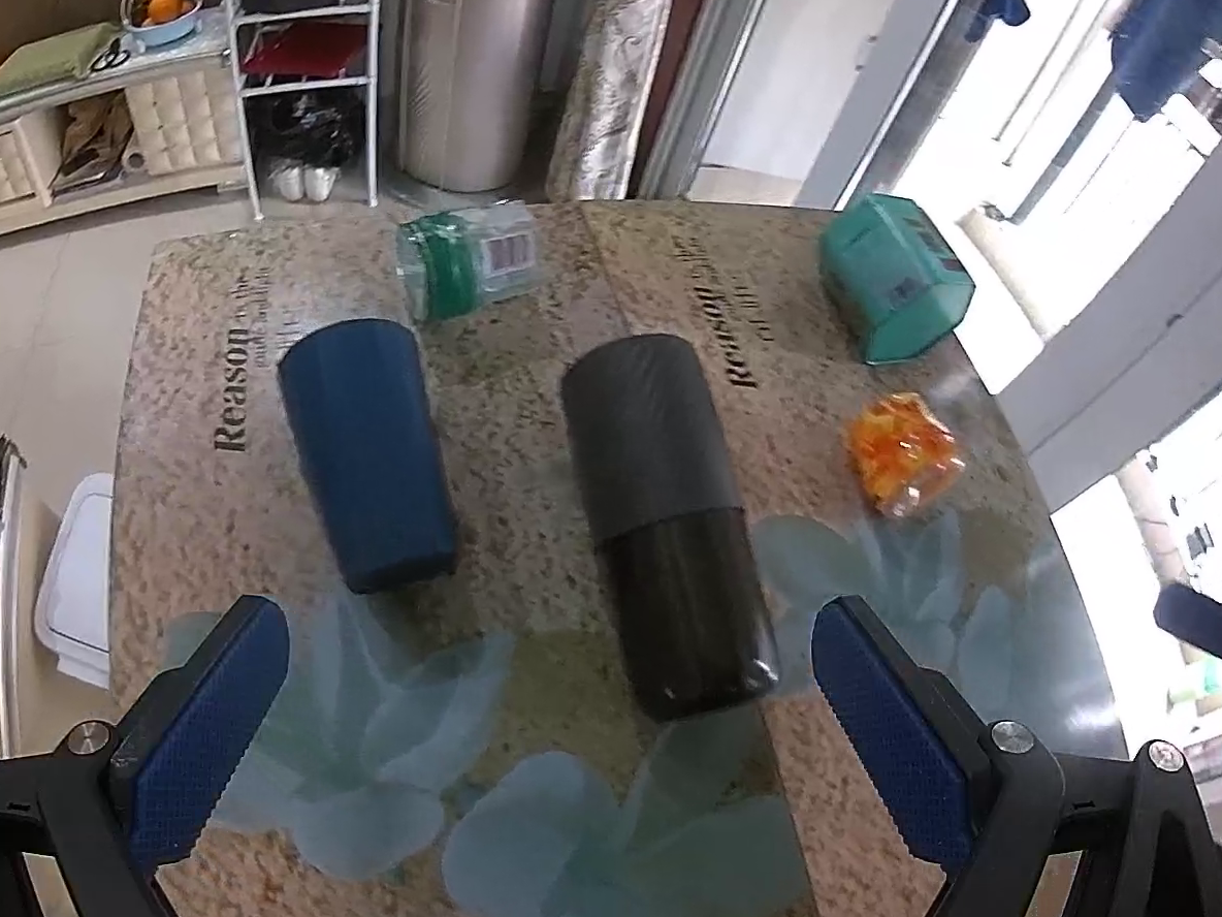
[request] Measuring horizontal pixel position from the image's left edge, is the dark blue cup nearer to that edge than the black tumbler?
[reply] yes
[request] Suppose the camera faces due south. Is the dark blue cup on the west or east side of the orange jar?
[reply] east
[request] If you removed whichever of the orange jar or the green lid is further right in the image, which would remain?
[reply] the green lid
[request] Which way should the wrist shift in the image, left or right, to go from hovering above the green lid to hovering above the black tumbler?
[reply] right
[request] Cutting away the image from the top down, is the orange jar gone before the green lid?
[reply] no
